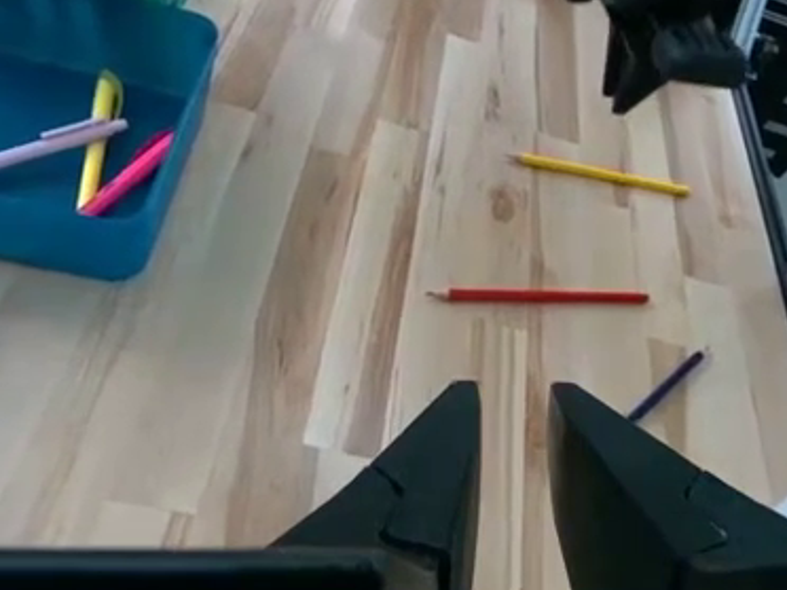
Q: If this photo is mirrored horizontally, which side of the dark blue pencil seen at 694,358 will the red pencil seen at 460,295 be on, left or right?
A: right
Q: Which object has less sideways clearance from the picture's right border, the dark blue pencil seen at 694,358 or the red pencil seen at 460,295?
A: the dark blue pencil
